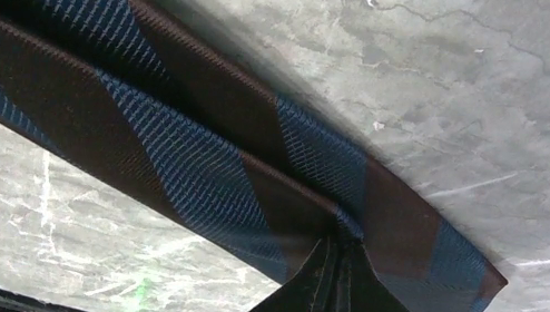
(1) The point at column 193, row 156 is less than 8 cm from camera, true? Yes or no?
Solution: No.
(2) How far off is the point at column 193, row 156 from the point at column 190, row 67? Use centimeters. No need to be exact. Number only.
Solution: 3
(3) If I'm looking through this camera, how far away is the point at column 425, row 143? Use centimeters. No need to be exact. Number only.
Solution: 11
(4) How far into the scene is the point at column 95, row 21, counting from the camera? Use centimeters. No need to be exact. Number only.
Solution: 10
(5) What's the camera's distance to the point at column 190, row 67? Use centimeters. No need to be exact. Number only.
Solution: 11
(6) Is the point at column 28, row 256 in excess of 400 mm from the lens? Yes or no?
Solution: No.
